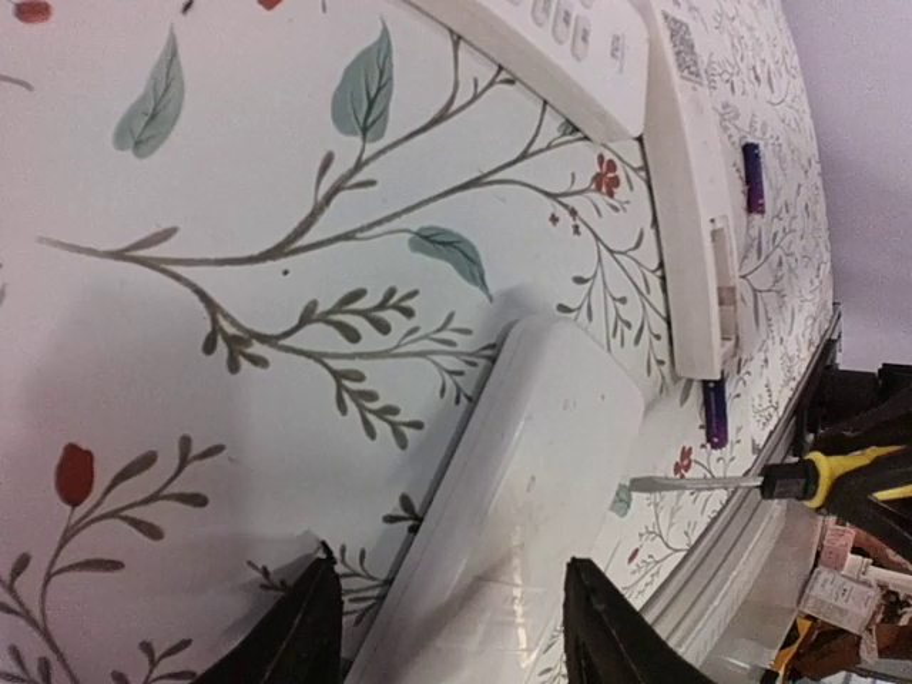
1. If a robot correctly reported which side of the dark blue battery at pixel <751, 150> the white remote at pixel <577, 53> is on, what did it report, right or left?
left
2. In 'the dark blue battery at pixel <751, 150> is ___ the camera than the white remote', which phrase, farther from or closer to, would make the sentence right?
farther from
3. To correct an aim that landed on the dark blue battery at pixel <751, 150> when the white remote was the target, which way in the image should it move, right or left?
left
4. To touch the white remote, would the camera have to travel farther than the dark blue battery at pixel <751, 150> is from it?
no
